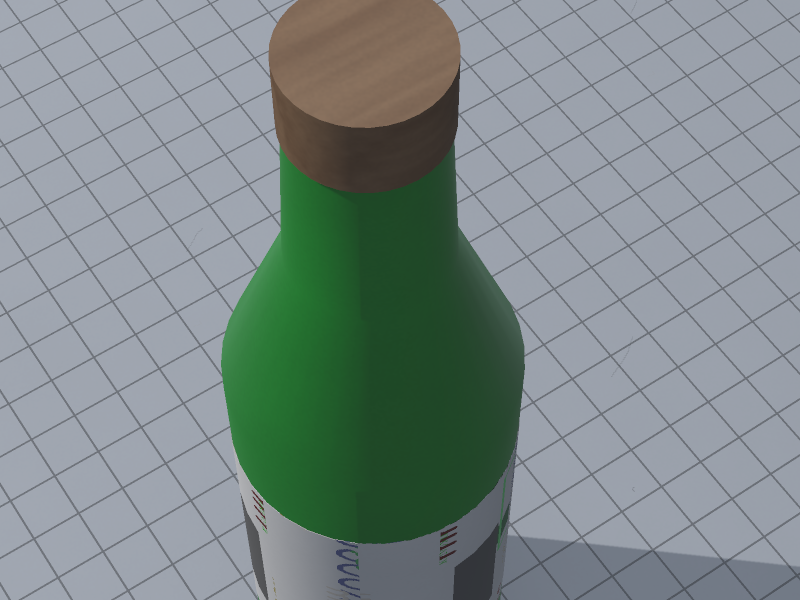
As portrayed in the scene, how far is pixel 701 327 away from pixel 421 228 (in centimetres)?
23.9

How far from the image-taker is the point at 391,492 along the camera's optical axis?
0.36 m

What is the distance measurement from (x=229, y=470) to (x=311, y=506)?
0.15m

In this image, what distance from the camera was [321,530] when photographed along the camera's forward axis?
14.81 inches

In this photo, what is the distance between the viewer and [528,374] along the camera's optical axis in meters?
0.53

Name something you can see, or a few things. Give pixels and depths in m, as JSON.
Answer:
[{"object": "bottle", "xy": [372, 328], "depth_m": 0.333}]

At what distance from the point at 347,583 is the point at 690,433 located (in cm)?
15.7

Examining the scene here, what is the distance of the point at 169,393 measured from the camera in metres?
0.53

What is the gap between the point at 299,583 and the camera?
405 mm

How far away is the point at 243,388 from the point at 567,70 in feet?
0.85

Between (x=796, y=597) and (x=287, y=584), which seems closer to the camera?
(x=287, y=584)

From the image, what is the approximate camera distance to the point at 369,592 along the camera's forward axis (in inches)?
15.64

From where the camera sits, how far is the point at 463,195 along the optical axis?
56.3 centimetres

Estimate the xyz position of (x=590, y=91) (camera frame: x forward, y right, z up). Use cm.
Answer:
(58.4, 5.9, 6.4)

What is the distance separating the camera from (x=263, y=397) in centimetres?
35.5

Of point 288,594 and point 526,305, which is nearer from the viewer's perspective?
point 288,594

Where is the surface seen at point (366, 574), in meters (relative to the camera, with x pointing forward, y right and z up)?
(0.390, -0.007, -0.056)

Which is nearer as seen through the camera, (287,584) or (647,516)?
(287,584)
